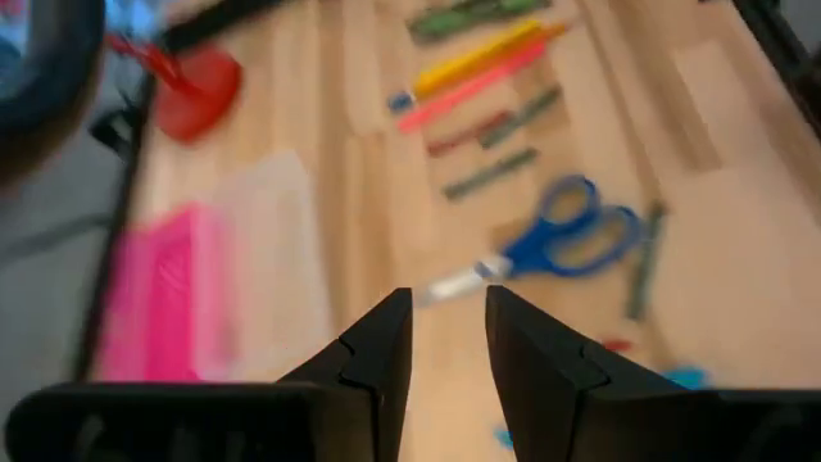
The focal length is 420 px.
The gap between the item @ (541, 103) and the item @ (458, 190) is 2.0 cm.
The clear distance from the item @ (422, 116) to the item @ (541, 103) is 4.2 cm.
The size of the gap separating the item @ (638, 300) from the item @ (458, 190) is 10.1 cm.
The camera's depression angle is 57°.
